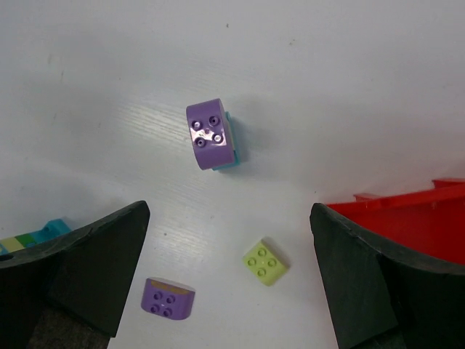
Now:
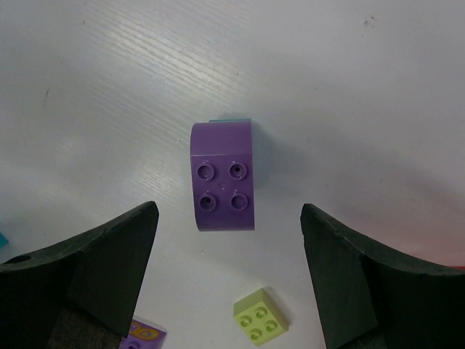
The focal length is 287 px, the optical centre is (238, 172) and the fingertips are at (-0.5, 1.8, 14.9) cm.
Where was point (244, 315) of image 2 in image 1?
[250, 257]
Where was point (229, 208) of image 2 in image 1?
[212, 144]
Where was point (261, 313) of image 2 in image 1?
[262, 252]
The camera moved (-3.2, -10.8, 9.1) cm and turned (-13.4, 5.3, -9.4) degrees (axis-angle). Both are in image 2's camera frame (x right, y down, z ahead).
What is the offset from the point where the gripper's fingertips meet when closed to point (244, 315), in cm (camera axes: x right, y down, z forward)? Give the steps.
In image 1: (250, 257)
Lens distortion: small
With the camera's turn undone = (250, 257) rotated by (13.4, -5.3, 9.4) degrees = (215, 187)
Disparity in y = 187 - 315 = -128 px
Pixels from centre = 187 - 172 = 15 px
Depth = (focal length * move down - pixels from centre * move ahead) / disparity = (287 * (-10.8) - 15 * 9.1) / (-128) = (-3099.6 - 136.5) / (-128) = -3236.1 / (-128) = 25.3 cm
Right of the camera = (x - centre x) * depth / focal length = (244 - 238) * 25.3 / 287 = 0.5 cm
Down from the camera = (y - centre y) * depth / focal length = (315 - 172) * 25.3 / 287 = 12.6 cm
Offset = (right, down, depth) - fingertips = (0.5, 12.6, 25.3) - (-0.5, 1.8, 14.9) = (1.0, 10.8, 10.4) cm
Between the fingers? no
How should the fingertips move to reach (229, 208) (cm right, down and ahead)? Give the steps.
In image 1: (212, 144)
Lens distortion: small
With the camera's turn undone = (212, 144) rotated by (13.4, -5.3, 9.4) degrees = (194, 66)
Disparity in y = 66 - 208 = -142 px
Pixels from centre = 66 - 172 = -106 px
Depth = (focal length * move down - pixels from centre * move ahead) / disparity = (287 * (-10.8) - (-106) * 9.1) / (-142) = (-3099.6 - (-964.6)) / (-142) = -2135 / (-142) = 15.0 cm
Right of the camera = (x - centre x) * depth / focal length = (229 - 238) * 15.0 / 287 = -0.5 cm
Down from the camera = (y - centre y) * depth / focal length = (208 - 172) * 15.0 / 287 = 1.9 cm
Offset = (right, down, depth) - fingertips = (-0.5, 1.9, 15.0) - (-0.5, 1.8, 14.9) = (0.0, 0.1, 0.1) cm
Between the fingers? yes
